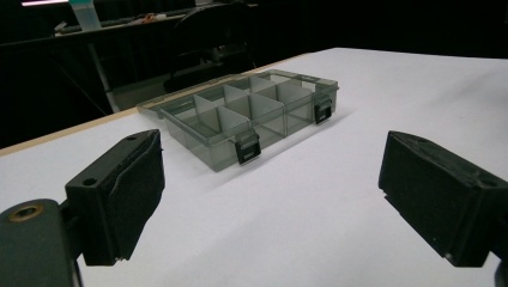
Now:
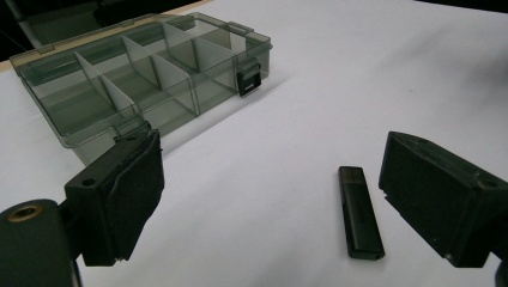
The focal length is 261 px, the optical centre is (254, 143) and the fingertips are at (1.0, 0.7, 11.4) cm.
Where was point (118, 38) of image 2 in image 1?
[220, 87]
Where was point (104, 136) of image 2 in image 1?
[230, 141]
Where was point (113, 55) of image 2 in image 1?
[214, 99]
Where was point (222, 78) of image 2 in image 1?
[299, 112]
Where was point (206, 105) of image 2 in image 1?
[290, 130]
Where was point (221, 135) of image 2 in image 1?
[306, 149]
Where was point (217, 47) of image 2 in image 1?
[298, 88]
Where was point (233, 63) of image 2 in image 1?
[311, 98]
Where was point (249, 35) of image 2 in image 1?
[318, 81]
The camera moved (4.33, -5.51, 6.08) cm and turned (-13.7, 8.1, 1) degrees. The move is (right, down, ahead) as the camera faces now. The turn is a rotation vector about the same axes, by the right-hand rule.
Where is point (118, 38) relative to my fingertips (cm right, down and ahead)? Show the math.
Match in image 1: (220, 87)
Lens distortion: small
Without the rotation = (220, 87) rotated by (13.7, -8.1, -1) degrees = (175, 15)
Parallax in x = 175 − 118 = 57 px
Pixels from centre = 175 − 254 = -79 px
Depth = (focal length × move right − pixels from centre × move ahead) ÷ parallax = (261 × 4.33 − (-79) × 6.08) ÷ 57 = (1130.13 − (-480.32)) ÷ 57 = 1610.45 ÷ 57 = 28.3 cm
Right of the camera ≈ -15.0 cm
Down from the camera ≈ -11.5 cm
From the fingertips = (right, down, depth) − fingertips = (-15.0, -11.5, 28.3) − (1.0, 0.7, 11.4) = (-16.0, -12.2, 16.9) cm
Would closing now pinch that exact spot? no
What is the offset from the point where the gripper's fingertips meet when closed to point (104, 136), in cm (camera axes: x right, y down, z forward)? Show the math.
Match in image 1: (230, 141)
Lens distortion: small
Without the rotation = (230, 141) rotated by (13.7, -8.1, -1) degrees = (190, 77)
Parallax in x = 190 − 104 = 86 px
Pixels from centre = 190 − 254 = -64 px
Depth = (focal length × move right − pixels from centre × move ahead) ÷ parallax = (261 × 4.33 − (-64) × 6.08) ÷ 86 = (1130.13 − (-389.12)) ÷ 86 = 1519.25 ÷ 86 = 17.7 cm
Right of the camera = (x − centre x) × depth ÷ focal length = (104 − 254) × 17.7 ÷ 261 = -10.2 cm
Down from the camera = (y − centre y) × depth ÷ focal length = (136 − 143) × 17.7 ÷ 261 = -0.5 cm
From the fingertips = (right, down, depth) − fingertips = (-10.2, -0.5, 17.7) − (1.0, 0.7, 11.4) = (-11.2, -1.2, 6.3) cm
Would closing now pinch that exact spot? no
